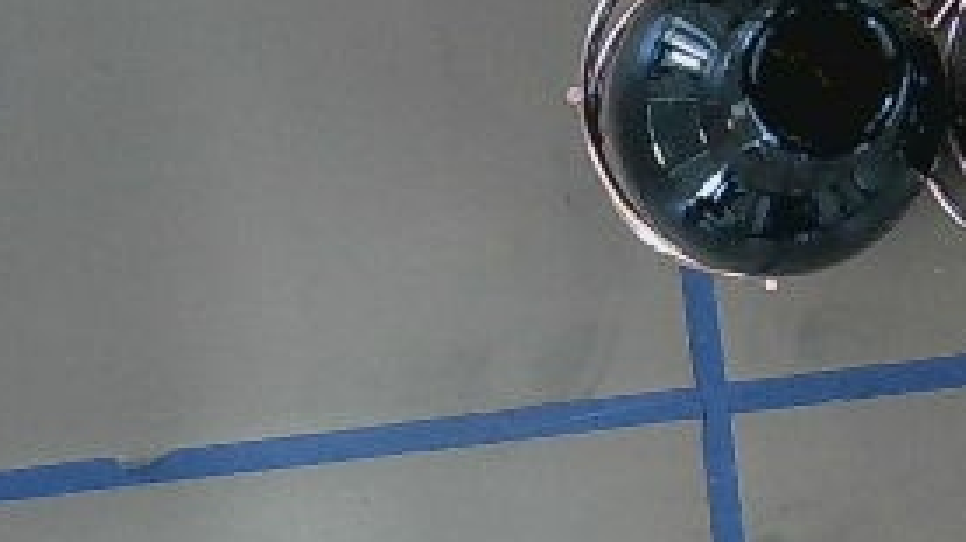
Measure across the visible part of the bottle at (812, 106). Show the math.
Real size ~ 7.3 cm
Edge pixels: (603, 106), (946, 106)
Apparent size = 946 - 603 = 343 px
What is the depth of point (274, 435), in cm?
51.4
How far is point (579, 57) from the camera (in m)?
0.499
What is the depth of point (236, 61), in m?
0.504
